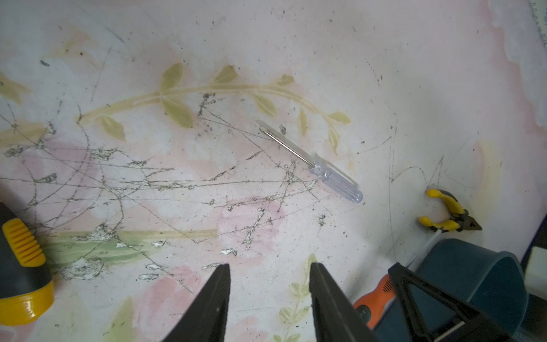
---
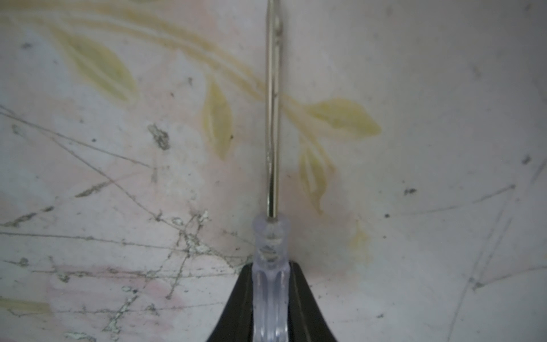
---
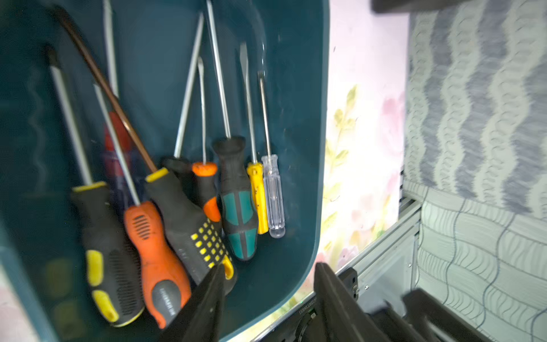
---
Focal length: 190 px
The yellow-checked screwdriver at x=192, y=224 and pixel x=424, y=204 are 437 millimetres apart.
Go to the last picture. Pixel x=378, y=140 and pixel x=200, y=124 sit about 237 millimetres from each other.
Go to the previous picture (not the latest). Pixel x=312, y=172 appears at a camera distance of 76 millimetres.
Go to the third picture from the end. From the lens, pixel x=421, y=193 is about 274 millimetres away.
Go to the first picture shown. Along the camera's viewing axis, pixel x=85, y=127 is 148 millimetres out.
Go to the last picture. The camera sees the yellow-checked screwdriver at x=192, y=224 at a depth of 134 millimetres.
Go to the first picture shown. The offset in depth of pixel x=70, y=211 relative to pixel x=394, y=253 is -121 millimetres.
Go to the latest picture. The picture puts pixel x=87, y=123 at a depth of 106 millimetres.
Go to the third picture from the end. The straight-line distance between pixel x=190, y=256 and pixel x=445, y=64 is 381 millimetres.
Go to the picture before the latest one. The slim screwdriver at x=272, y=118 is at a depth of 68 millimetres.
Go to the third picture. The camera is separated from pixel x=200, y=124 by 139 millimetres.
